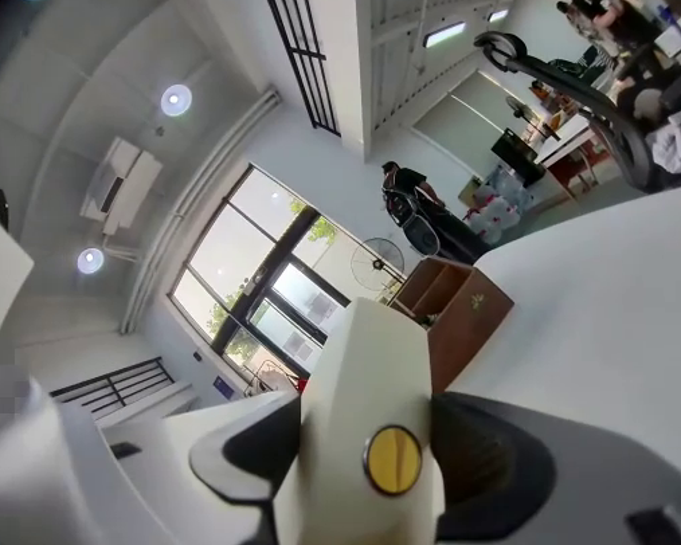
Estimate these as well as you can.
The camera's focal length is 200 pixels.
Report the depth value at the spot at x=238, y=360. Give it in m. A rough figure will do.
3.7 meters
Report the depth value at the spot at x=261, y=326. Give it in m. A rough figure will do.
3.7 meters
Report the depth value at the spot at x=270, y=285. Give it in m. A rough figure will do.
3.7 meters
